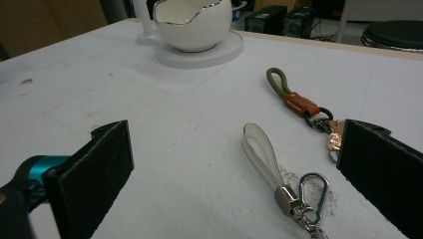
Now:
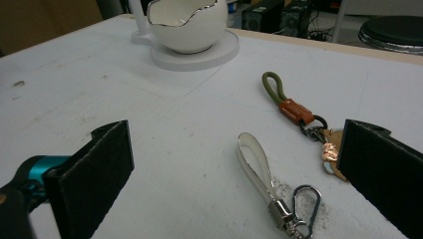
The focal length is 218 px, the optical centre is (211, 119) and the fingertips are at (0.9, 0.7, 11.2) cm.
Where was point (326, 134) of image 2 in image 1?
[332, 125]
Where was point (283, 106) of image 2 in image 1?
[287, 99]
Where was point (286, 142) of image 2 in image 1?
[292, 134]
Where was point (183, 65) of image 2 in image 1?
[187, 62]
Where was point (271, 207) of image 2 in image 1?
[278, 193]
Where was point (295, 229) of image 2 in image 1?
[303, 214]
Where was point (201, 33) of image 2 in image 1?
[205, 31]
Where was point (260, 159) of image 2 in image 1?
[266, 149]
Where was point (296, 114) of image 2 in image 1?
[301, 106]
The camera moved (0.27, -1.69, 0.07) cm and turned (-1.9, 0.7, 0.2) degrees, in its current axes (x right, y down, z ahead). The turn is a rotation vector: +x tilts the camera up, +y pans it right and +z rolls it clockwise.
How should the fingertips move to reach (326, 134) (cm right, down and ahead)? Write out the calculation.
Match in image 1: (332, 125)
Lens distortion: small
Without the rotation = (332, 125) rotated by (1.9, -0.7, -0.2) degrees = (329, 117)
Parallax in y = 117 - 134 = -17 px
Pixels from centre = 117 - 119 = -2 px
Depth = (focal length × move down - pixels from centre × move ahead) / parallax = (218 × (-1.69) - (-2) × 0.07) / (-17) = (-368.42 - (-0.14)) / (-17) = -368.28 / (-17) = 21.7 cm
Right of the camera ≈ 11.6 cm
Down from the camera ≈ 1.6 cm
Offset = (right, down, depth) - fingertips = (11.6, 1.6, 21.7) - (0.9, 0.7, 11.2) = (10.7, 0.9, 10.5) cm
If I closed now, would that point be between the fingertips? no
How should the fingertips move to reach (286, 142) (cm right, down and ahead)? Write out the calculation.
Match in image 1: (292, 134)
Lens distortion: small
Without the rotation = (292, 134) rotated by (1.9, -0.7, -0.2) degrees = (289, 126)
Parallax in y = 126 - 142 = -16 px
Pixels from centre = 126 - 119 = 7 px
Depth = (focal length × move down - pixels from centre × move ahead) / parallax = (218 × (-1.69) - 7 × 0.07) / (-16) = (-368.42 - 0.49) / (-16) = -368.91 / (-16) = 23.1 cm
Right of the camera = (x - centre x) × depth / focal length = (286 - 211) × 23.1 / 218 = 7.9 cm
Down from the camera = (y - centre y) × depth / focal length = (142 - 119) × 23.1 / 218 = 2.4 cm
Offset = (right, down, depth) - fingertips = (7.9, 2.4, 23.1) - (0.9, 0.7, 11.2) = (7.0, 1.7, 11.9) cm
If I closed now, would that point be between the fingertips? no
